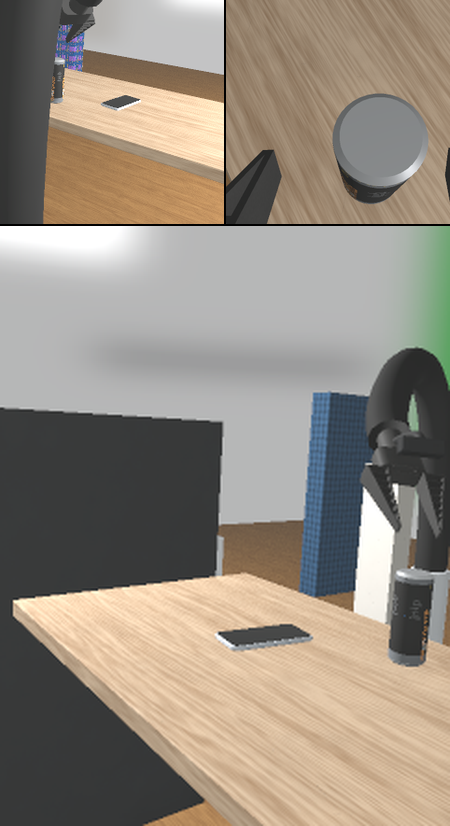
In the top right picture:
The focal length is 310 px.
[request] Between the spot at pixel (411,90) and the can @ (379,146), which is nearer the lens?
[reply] can @ (379,146)
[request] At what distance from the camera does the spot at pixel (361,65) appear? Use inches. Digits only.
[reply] 13.2
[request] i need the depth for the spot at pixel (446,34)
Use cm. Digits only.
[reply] 34.3
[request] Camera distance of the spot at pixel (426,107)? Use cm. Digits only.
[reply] 31.4
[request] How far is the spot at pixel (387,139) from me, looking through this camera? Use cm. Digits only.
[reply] 16.7
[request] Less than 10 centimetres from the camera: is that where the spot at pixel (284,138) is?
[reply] No
